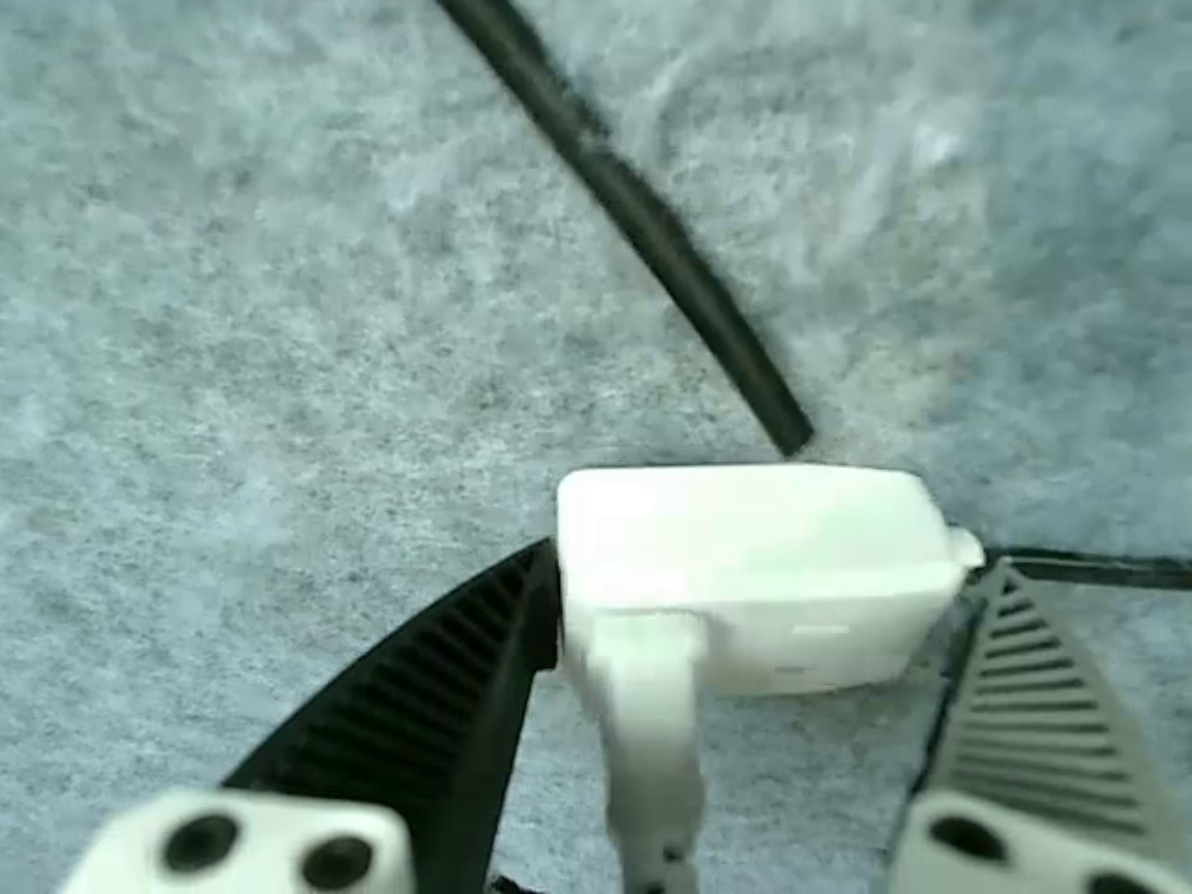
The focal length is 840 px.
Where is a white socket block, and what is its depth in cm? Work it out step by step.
Position in the image: (816, 572)
Edges: (563, 579), (963, 579)
Apparent span = 963 - 563 = 400 px
Real span ≈ 4.9 cm
Distance = focal length × real span / apparent span = 840 × 4.9 / 400 = 10.3 cm
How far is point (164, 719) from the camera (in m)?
0.194
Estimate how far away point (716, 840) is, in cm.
19.5
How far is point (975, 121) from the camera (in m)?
0.075
